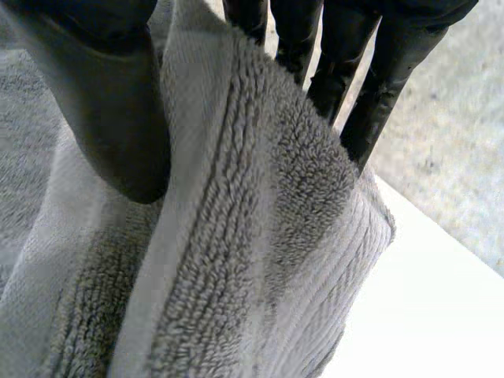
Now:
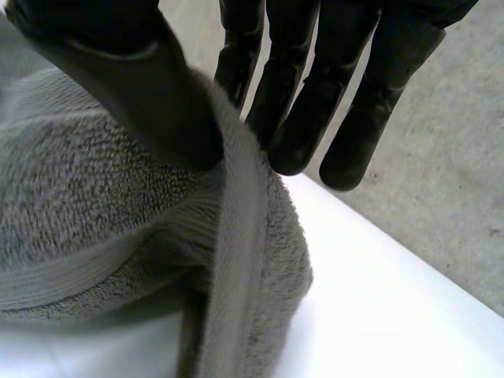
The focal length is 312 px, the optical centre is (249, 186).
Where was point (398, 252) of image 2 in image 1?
[451, 246]
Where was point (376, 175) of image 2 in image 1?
[432, 164]
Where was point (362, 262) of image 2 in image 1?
[424, 258]
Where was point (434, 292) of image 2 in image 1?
[491, 291]
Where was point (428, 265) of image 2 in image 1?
[478, 261]
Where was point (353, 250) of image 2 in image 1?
[413, 245]
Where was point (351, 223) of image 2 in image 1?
[404, 213]
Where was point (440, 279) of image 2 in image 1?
[492, 276]
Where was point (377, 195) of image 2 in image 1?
[431, 185]
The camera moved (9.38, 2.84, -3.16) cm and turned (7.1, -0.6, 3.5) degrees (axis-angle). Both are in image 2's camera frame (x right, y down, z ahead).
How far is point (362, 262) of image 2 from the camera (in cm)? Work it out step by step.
Same point in image 1: (424, 258)
Lens distortion: small
Without the rotation = (424, 258) rotated by (-7.1, 0.6, -3.5) degrees = (440, 289)
Parallax in x = 440 − 362 = 78 px
Pixels from centre = 440 − 249 = 191 px
Depth = (focal length × move right − pixels from centre × move ahead) ÷ parallax = (312 × 9.38 − 191 × (-3.16)) ÷ 78 = (2926.56 − (-603.56)) ÷ 78 = 3530.12 ÷ 78 = 45.3 cm
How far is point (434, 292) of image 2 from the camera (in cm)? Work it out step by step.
Same point in image 1: (491, 291)
Lens distortion: small
Without the rotation = (491, 291) rotated by (-7.1, 0.6, -3.5) degrees = (516, 321)
Parallax in x = 516 − 434 = 82 px
Pixels from centre = 516 − 249 = 267 px
Depth = (focal length × move right − pixels from centre × move ahead) ÷ parallax = (312 × 9.38 − 267 × (-3.16)) ÷ 82 = (2926.56 − (-843.72)) ÷ 82 = 3770.28 ÷ 82 = 46.0 cm
